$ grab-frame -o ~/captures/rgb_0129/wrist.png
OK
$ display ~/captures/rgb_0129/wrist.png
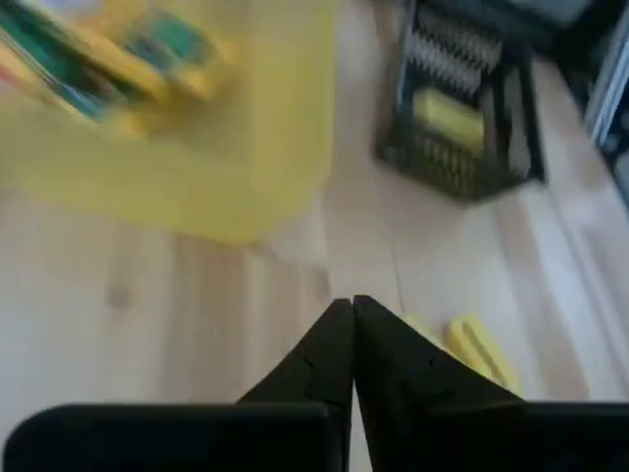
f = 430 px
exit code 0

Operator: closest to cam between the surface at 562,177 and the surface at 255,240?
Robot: the surface at 255,240
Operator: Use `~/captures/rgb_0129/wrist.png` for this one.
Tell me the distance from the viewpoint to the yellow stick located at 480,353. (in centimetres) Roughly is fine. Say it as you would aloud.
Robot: twenty-three centimetres
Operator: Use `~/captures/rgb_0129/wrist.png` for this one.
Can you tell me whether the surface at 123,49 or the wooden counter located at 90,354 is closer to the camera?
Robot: the wooden counter located at 90,354
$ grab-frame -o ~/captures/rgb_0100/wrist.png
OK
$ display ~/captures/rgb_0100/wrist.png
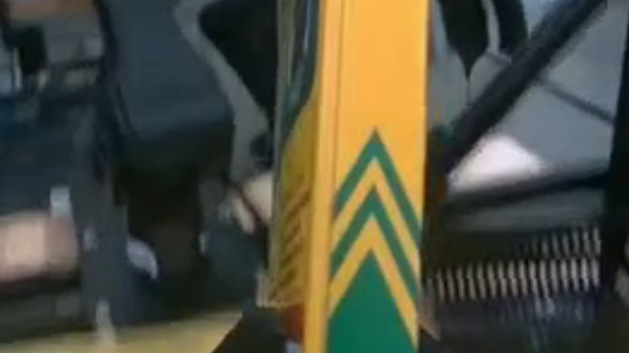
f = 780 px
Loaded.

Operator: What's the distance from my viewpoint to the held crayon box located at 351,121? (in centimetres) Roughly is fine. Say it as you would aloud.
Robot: eight centimetres
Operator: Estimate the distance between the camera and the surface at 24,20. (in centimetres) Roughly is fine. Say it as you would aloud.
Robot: one hundred fifty-nine centimetres
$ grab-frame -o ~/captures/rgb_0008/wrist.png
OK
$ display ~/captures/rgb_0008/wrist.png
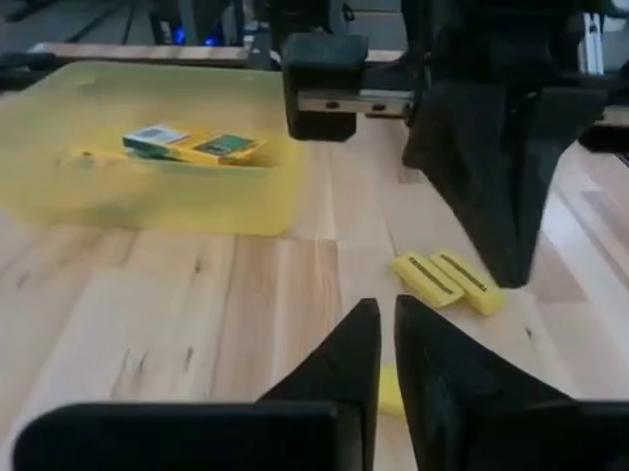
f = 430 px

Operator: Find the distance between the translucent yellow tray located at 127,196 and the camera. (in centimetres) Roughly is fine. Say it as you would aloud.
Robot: thirty-three centimetres
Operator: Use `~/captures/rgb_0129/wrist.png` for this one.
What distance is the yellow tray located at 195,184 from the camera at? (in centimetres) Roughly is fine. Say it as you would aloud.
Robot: seventeen centimetres
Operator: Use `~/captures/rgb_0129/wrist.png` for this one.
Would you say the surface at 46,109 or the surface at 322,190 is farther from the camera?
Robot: the surface at 322,190
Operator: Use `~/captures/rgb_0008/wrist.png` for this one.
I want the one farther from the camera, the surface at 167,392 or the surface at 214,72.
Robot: the surface at 214,72
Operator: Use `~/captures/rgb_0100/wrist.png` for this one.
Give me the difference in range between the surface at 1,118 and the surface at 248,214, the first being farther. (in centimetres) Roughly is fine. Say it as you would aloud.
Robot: two hundred twenty-one centimetres
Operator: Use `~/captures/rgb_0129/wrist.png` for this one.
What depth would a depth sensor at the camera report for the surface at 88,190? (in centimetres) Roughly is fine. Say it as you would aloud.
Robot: eighteen centimetres
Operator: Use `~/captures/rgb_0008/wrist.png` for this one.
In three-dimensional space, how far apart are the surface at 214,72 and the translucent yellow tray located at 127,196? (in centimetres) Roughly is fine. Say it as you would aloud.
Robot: nineteen centimetres
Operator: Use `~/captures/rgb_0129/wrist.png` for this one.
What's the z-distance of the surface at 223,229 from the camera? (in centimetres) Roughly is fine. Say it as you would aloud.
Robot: twenty centimetres
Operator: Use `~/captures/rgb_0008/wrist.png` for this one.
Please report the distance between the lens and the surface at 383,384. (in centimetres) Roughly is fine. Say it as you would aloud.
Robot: twenty-three centimetres
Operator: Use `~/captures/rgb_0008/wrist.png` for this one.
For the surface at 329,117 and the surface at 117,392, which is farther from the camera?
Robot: the surface at 117,392
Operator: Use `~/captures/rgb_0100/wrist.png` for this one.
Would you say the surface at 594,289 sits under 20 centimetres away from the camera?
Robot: no
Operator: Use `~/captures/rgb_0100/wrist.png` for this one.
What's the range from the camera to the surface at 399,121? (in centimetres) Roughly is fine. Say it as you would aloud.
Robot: eight centimetres
